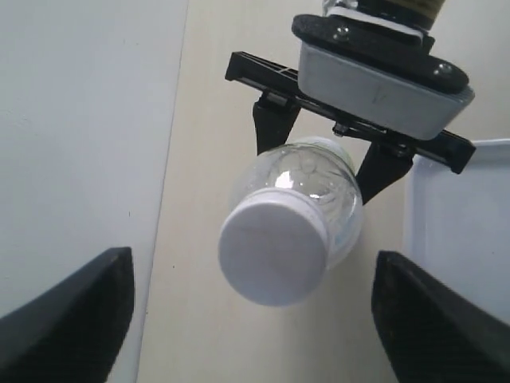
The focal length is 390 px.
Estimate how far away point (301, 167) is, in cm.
17.7
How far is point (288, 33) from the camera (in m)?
0.464
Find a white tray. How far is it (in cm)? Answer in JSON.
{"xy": [457, 215], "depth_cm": 31.5}
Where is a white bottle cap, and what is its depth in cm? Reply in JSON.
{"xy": [273, 239], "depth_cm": 12.2}
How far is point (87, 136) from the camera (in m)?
0.379
